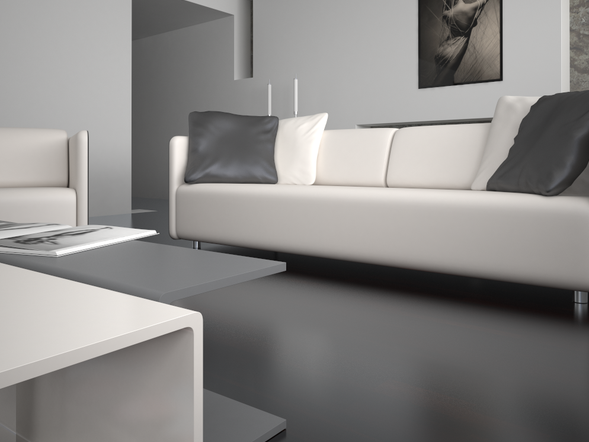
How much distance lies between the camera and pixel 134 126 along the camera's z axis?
292 inches

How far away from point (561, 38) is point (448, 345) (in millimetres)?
3342

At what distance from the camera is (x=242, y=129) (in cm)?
312

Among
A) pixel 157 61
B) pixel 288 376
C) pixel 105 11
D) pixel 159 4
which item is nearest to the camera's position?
pixel 288 376

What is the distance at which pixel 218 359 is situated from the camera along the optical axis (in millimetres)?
1387

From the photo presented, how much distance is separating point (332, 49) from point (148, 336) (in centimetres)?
494

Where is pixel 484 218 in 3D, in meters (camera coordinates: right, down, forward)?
(0.72, -0.01, 1.98)

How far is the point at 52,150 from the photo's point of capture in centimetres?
294

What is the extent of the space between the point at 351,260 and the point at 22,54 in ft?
11.4

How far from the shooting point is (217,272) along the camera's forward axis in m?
0.92

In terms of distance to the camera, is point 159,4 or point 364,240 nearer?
point 364,240

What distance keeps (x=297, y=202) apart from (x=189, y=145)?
92 cm

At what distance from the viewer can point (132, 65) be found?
24.2 ft

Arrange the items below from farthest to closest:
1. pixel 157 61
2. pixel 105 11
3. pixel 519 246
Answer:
1. pixel 157 61
2. pixel 105 11
3. pixel 519 246

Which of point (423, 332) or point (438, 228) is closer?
point (423, 332)

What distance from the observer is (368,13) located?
16.0 feet

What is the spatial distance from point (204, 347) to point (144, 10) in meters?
5.35

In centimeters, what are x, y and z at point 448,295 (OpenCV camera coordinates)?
(59, 28, 202)

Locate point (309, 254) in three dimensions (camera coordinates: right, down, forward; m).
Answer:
(0.07, 0.16, 2.50)

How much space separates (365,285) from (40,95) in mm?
3553

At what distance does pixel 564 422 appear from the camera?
1.07 metres

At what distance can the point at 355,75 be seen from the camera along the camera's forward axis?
5023 millimetres

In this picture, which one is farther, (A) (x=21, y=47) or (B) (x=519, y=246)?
(A) (x=21, y=47)
